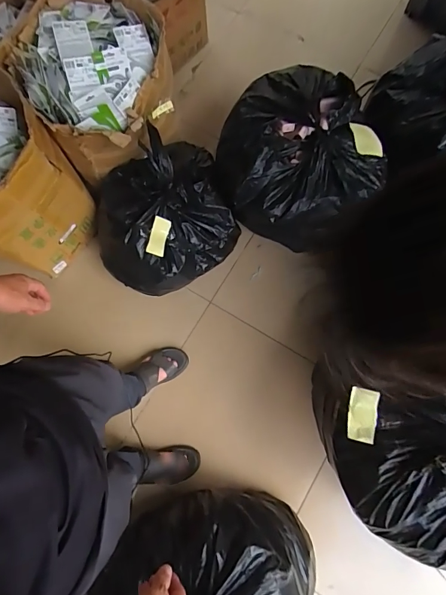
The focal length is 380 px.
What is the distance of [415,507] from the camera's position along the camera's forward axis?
79.2 centimetres

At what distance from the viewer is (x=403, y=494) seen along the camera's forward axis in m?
0.79

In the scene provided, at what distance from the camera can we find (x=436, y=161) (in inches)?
50.63

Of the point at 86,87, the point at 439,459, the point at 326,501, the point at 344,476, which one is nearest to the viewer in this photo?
the point at 439,459

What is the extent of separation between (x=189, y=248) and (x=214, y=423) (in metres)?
0.59

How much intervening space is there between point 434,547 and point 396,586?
0.47m

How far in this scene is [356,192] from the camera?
1150 millimetres

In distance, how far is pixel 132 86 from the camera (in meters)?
1.12

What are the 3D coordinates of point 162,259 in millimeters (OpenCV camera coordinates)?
(-189, -120, 1186)

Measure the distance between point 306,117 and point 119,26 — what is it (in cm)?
63.9

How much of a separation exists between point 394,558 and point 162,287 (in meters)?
1.10

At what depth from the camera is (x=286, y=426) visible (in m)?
1.21

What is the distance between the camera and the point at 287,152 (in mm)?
1151

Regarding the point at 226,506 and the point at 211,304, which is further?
the point at 211,304

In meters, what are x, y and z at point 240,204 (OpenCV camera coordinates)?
(0.056, -0.295, 1.194)

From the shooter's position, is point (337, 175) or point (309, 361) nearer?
point (337, 175)

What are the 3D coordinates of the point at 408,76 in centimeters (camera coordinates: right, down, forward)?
(60.1, -71.5, 121.6)

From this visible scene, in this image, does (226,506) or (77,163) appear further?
(77,163)

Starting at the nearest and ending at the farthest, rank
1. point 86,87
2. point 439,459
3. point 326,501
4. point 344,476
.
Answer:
point 439,459 → point 344,476 → point 86,87 → point 326,501

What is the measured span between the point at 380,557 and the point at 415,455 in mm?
577

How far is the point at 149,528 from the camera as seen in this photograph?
38.18 inches

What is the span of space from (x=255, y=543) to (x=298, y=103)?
1.21 meters

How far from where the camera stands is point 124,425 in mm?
1202
